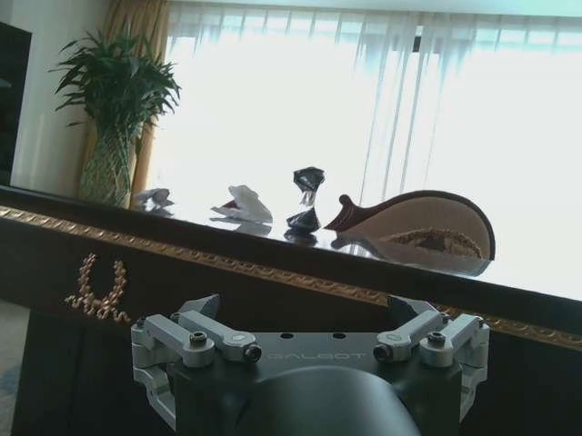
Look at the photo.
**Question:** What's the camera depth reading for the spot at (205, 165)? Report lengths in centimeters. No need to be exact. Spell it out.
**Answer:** two hundred eighty-five centimetres

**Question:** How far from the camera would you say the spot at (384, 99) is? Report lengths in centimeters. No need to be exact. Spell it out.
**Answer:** two hundred fifty-five centimetres

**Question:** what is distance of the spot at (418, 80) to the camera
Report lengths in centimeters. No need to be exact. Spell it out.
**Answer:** two hundred fifty centimetres

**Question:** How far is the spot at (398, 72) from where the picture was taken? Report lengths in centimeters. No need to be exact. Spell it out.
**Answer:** two hundred fifty-three centimetres

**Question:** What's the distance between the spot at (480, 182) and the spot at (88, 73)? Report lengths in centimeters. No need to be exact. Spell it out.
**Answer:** two hundred sixty centimetres

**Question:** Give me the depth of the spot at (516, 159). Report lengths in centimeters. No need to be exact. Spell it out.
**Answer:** two hundred thirty-six centimetres

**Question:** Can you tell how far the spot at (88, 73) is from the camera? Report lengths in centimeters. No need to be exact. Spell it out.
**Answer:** two hundred eleven centimetres

